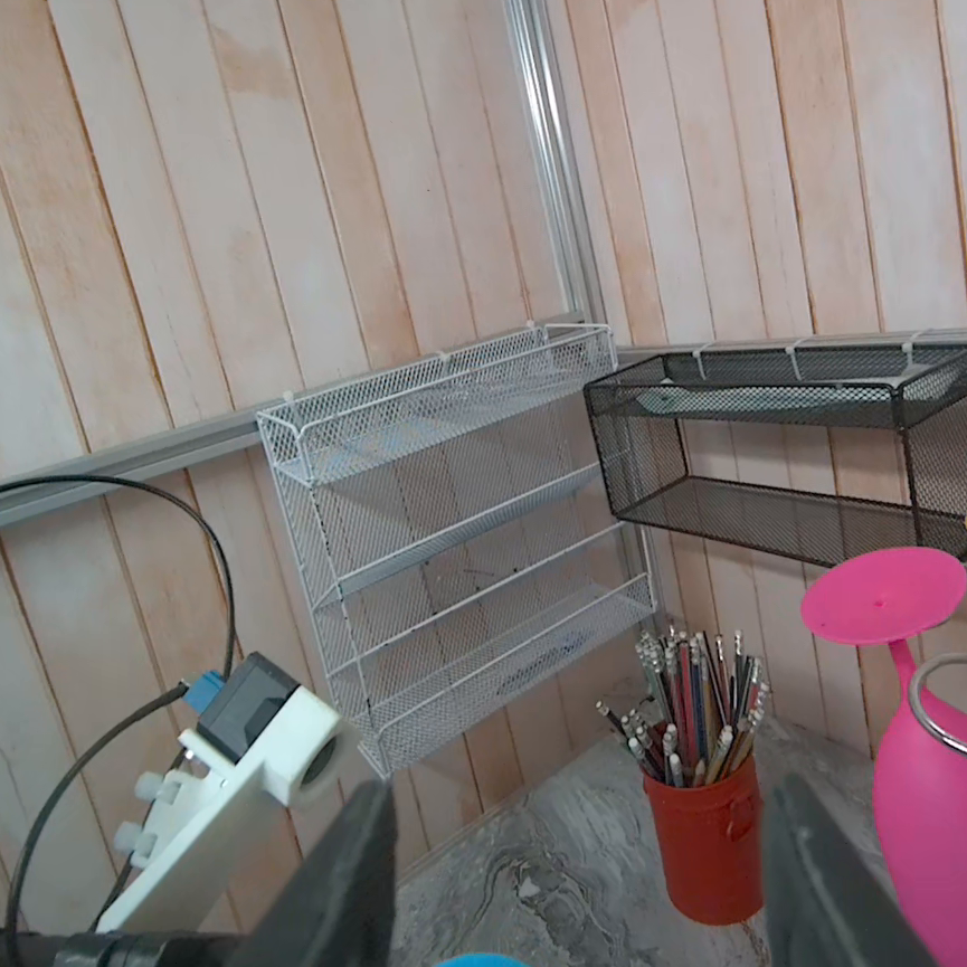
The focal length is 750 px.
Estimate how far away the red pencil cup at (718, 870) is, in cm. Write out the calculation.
True size ≈ 11.1 cm
Edge pixels: (702, 788), (729, 924)
Size in the image = √((729 − 702)² + (924 − 788)²) = 139 px
Distance = focal length × true size ÷ size in the image = 750 × 11.1 ÷ 139 = 59.9 cm
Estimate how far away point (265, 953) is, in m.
0.067
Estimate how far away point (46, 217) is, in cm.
61.1
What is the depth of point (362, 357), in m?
0.757
